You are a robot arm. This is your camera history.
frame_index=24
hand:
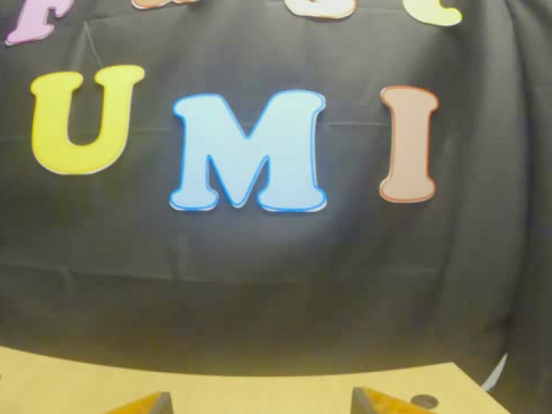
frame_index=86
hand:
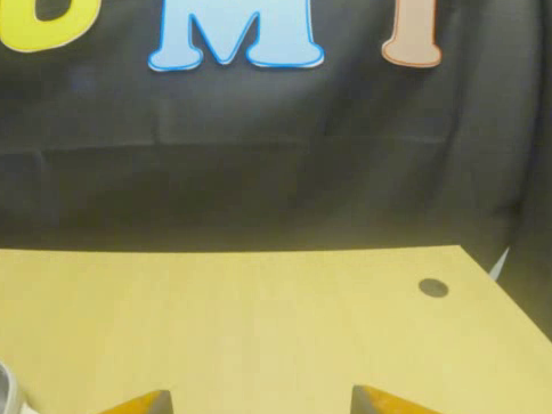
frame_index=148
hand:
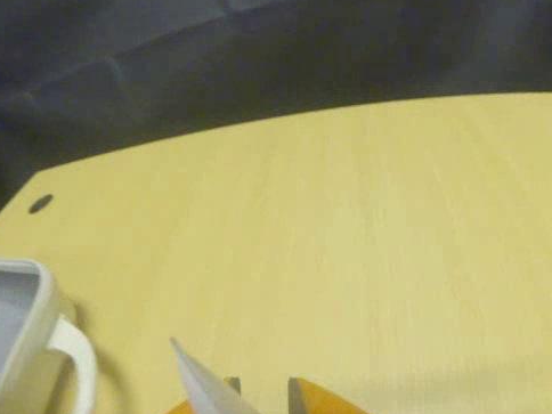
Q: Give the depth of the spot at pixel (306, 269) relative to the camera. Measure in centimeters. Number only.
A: 27.0
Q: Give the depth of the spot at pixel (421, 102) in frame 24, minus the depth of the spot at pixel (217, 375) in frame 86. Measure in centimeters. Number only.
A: 46.1
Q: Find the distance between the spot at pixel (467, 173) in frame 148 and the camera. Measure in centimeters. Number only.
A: 31.1
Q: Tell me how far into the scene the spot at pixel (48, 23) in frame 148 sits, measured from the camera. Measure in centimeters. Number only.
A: 59.8
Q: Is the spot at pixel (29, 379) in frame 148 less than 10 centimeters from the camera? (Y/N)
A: N
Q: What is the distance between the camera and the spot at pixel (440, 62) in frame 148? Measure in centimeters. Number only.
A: 53.6
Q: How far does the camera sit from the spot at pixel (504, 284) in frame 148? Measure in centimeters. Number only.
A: 21.0
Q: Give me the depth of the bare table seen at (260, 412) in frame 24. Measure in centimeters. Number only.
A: 50.5
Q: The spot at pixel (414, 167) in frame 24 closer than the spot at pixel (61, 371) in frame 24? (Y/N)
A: N
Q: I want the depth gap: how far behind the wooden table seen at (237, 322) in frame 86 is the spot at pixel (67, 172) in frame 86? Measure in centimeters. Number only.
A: 23.2
